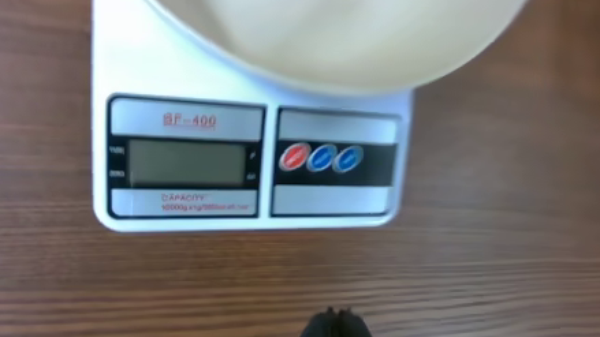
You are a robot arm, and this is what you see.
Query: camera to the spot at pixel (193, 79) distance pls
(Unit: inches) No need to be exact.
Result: 8 inches from the camera.
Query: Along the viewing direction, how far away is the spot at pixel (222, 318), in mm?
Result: About 242 millimetres.
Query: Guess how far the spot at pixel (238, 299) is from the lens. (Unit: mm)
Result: Roughly 243 millimetres.
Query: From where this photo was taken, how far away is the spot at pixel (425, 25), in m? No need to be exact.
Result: About 0.18 metres.
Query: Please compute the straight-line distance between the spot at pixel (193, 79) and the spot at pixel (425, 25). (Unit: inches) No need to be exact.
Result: Estimated: 4 inches.
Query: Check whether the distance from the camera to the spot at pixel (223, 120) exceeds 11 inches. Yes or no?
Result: No
